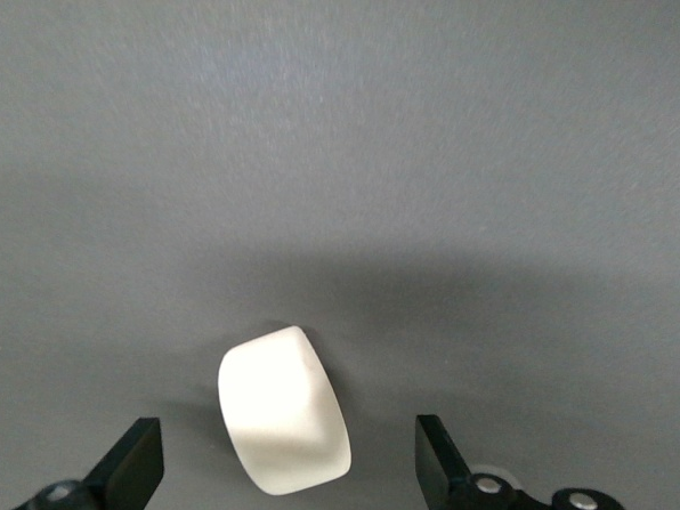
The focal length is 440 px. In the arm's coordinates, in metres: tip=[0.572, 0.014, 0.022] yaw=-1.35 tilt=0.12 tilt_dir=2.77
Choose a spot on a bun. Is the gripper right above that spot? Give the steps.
Bun: pixel (285, 411)
Where the gripper would land: (290, 445)
Gap right in the image ≈ 0.000 m
Gap up in the image ≈ 0.018 m
Image right, in the arm's axes = (cos(yaw), sin(yaw)) = (cos(-1.35), sin(-1.35)) = (0.219, -0.976)
Image up, in the arm's axes = (-sin(yaw), cos(yaw)) = (0.976, 0.219)
Move = gap right * image right + gap up * image up = 0.000 * (0.219, -0.976) + 0.018 * (0.976, 0.219) = (0.018, 0.004) m
New position = tip + move = (0.572, 0.014) + (0.018, 0.004) = (0.590, 0.018) m
Length of the move = sqrt(0.018^2 + 0.004^2) = 0.018 m
Lined up (within 0.02 m)? 0.018 < 0.02, so yes
